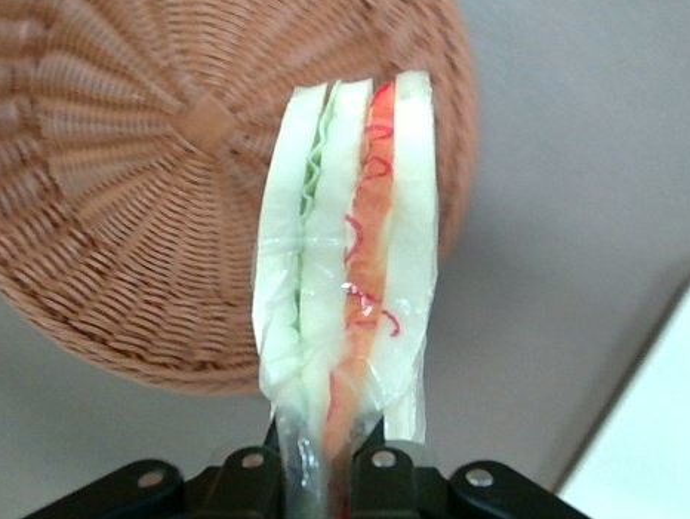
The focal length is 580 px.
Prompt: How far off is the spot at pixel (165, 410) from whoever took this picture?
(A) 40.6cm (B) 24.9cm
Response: (A) 40.6cm

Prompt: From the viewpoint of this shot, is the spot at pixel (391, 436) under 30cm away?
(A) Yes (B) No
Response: (A) Yes

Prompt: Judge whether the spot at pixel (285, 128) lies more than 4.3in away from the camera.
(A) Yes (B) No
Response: (A) Yes

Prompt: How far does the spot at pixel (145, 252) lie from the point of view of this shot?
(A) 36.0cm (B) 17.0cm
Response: (A) 36.0cm

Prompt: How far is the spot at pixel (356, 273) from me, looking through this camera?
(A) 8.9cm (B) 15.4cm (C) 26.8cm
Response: (B) 15.4cm

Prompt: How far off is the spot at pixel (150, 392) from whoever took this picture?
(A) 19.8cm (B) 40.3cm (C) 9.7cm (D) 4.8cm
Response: (B) 40.3cm

